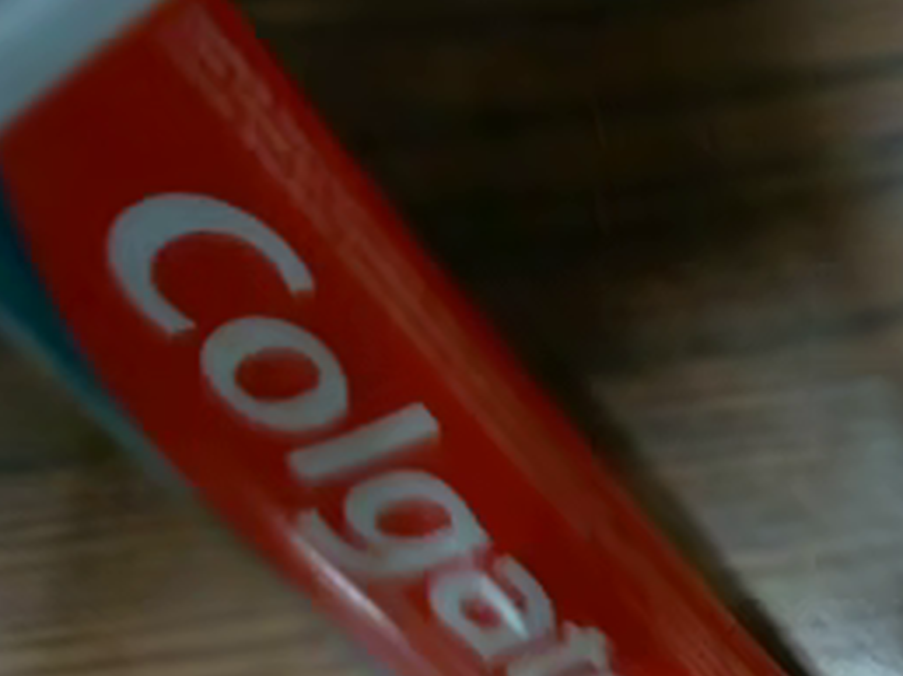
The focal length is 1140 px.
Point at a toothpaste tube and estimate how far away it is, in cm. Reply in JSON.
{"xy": [96, 152], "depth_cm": 6.1}
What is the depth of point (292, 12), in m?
0.073
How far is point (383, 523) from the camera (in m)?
0.072
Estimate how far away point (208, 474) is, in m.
0.070
